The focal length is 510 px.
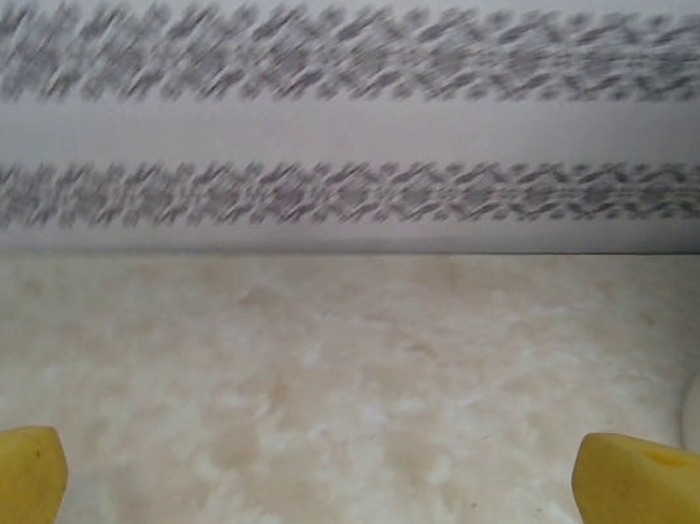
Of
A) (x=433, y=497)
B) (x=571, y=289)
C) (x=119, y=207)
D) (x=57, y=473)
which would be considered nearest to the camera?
(x=57, y=473)

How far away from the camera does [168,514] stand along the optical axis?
34.6 cm

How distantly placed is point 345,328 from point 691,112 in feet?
1.144

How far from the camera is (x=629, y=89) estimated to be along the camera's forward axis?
42.8 cm

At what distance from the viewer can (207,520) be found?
1.136ft

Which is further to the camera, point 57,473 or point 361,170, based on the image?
point 361,170

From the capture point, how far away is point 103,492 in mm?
350

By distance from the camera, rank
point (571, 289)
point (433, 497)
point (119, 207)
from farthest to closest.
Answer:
1. point (571, 289)
2. point (119, 207)
3. point (433, 497)

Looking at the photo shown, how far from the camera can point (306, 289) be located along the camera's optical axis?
489mm

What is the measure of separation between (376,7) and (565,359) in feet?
1.087

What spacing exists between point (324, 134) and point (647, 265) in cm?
36.8

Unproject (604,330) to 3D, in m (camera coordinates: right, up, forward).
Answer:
(0.235, -0.064, 0.488)

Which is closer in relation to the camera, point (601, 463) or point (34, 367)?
point (601, 463)

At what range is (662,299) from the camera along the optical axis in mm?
521

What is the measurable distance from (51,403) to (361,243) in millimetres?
315

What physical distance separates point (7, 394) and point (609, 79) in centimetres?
54.5

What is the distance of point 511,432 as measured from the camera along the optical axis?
413 mm

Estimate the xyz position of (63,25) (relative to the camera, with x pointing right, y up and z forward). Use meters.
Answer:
(-0.197, 0.163, 0.337)

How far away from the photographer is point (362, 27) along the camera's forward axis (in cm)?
36.6

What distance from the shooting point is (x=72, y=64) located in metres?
0.358

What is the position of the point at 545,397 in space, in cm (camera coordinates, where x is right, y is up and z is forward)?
(16.3, -11.3, 43.7)

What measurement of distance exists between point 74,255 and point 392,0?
0.374 metres

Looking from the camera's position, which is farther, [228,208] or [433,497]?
[228,208]
